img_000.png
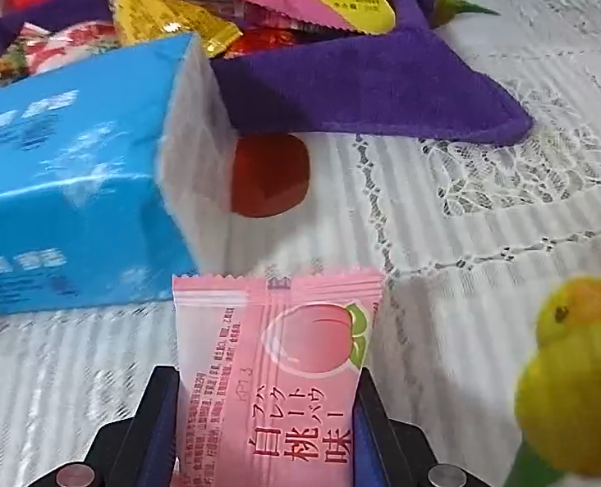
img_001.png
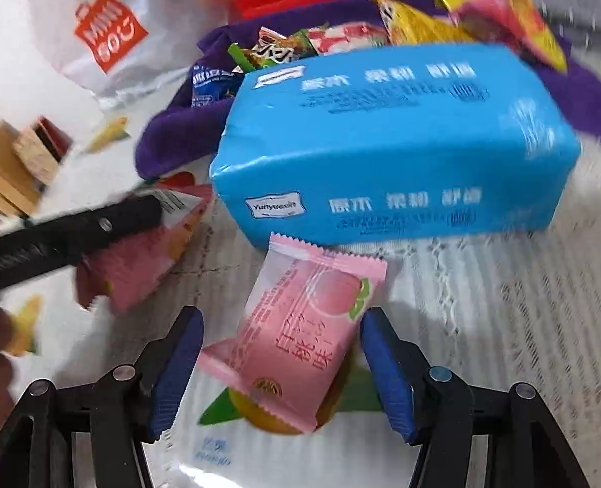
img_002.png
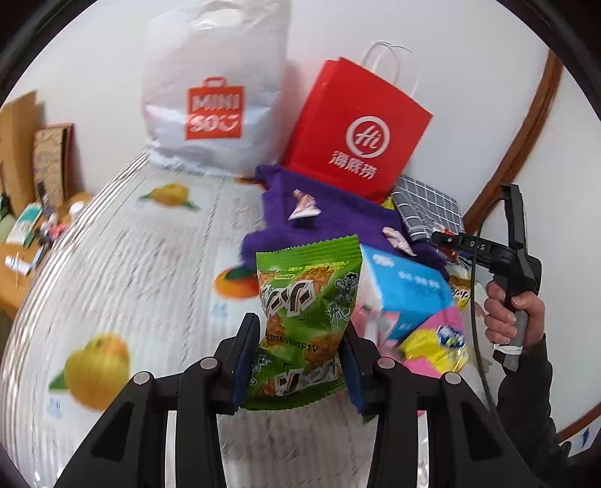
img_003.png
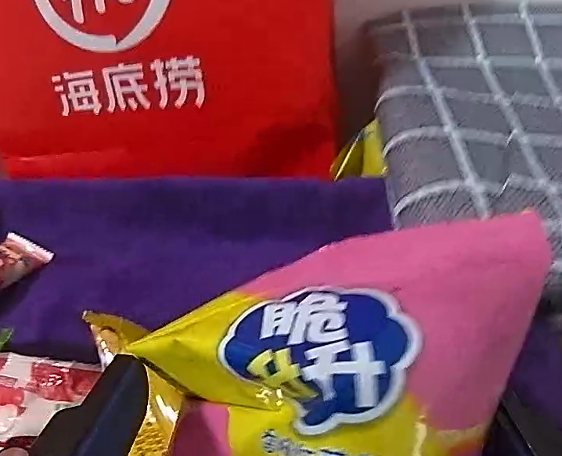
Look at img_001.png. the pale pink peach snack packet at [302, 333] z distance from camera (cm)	11.1
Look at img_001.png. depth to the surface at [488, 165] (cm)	9.6
